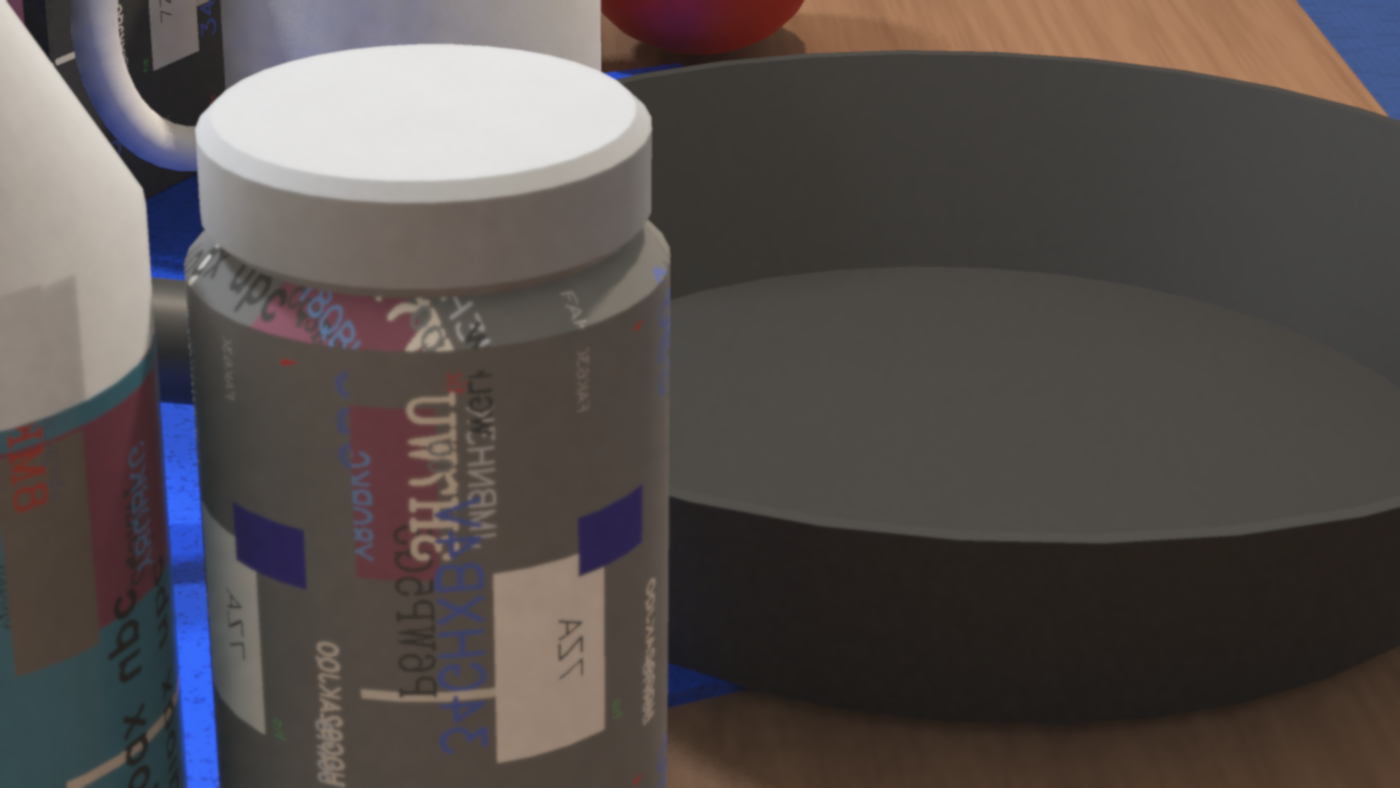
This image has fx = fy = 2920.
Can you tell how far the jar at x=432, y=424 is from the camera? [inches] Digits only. 13.9
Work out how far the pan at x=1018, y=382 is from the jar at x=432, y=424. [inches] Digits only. 9.9
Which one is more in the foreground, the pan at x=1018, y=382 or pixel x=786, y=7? pan at x=1018, y=382
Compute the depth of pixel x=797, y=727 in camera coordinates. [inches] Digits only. 18.7
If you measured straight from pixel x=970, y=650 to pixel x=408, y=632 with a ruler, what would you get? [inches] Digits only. 4.7
